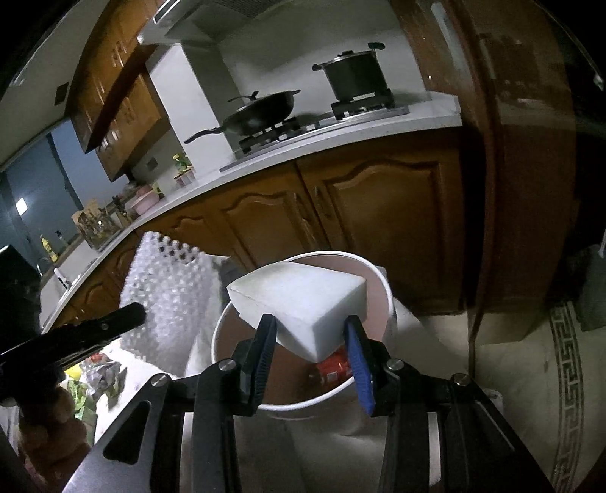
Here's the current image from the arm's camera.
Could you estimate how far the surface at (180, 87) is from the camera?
roughly 81.3 cm
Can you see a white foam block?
yes
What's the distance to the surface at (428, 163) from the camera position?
roughly 49.4 cm
